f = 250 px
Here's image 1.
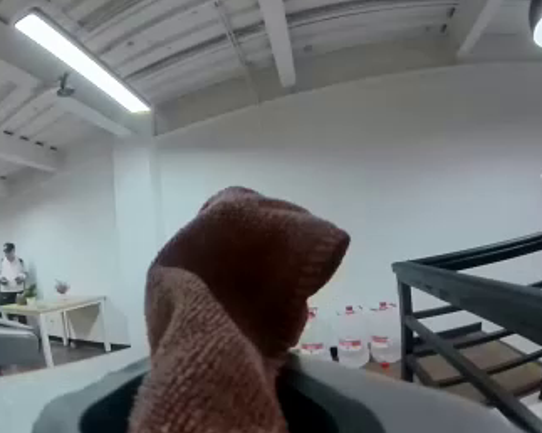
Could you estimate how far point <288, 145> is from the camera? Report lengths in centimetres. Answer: 255 centimetres
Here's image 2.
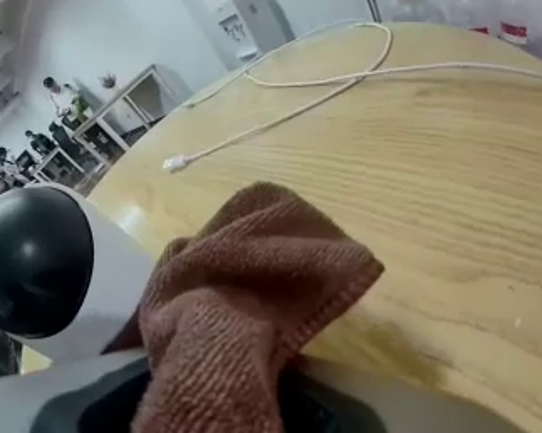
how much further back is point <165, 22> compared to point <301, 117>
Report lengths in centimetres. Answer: 166 centimetres
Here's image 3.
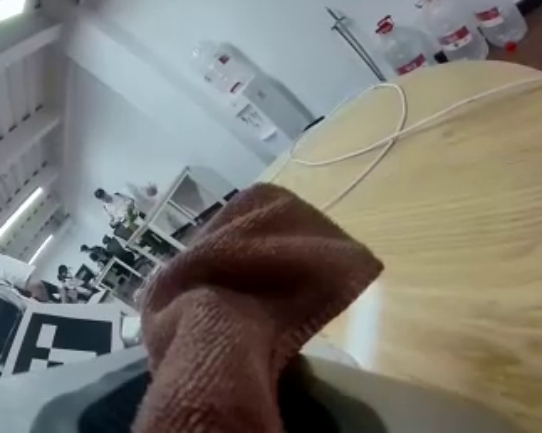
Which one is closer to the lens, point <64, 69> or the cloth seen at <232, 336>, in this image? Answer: The cloth seen at <232, 336>
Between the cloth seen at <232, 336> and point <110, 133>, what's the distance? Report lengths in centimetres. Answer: 385 centimetres
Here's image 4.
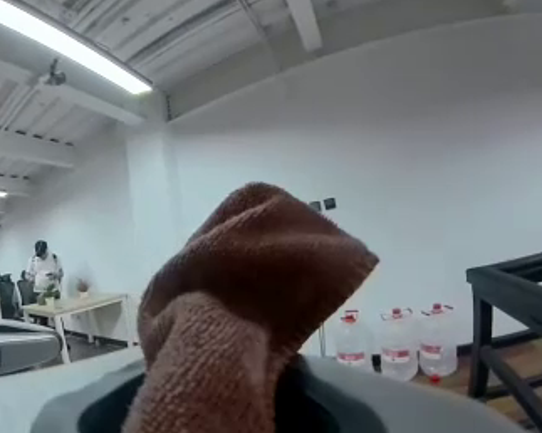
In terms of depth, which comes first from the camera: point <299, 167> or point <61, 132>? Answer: Point <299, 167>
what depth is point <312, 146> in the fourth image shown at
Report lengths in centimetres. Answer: 220 centimetres
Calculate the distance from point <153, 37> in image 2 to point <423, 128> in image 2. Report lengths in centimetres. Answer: 289 centimetres
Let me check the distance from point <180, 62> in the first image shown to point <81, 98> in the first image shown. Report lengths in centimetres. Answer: 103 centimetres
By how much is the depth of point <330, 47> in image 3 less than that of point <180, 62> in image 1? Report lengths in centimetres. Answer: 33 centimetres
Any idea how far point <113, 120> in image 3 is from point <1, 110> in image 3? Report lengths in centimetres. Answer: 151 centimetres
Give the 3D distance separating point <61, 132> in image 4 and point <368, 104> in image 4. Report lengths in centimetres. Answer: 383 centimetres
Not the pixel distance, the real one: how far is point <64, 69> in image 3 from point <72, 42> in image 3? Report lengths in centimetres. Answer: 75 centimetres
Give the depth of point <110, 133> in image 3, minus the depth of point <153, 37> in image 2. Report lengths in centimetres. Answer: 89 centimetres
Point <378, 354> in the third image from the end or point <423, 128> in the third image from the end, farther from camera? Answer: Point <423, 128> in the third image from the end
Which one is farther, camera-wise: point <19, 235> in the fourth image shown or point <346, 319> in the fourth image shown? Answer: Point <19, 235> in the fourth image shown
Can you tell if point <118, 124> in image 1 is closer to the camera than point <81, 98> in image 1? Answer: No
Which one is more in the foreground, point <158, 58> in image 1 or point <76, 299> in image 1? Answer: Point <158, 58> in image 1
